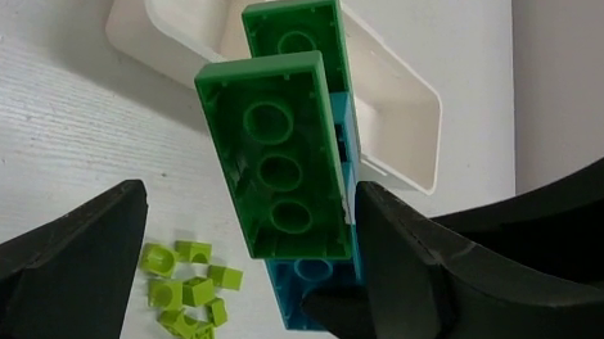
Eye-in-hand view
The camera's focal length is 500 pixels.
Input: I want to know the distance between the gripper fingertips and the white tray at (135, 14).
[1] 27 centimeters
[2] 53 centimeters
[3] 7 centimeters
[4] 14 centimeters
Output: [4] 14 centimeters
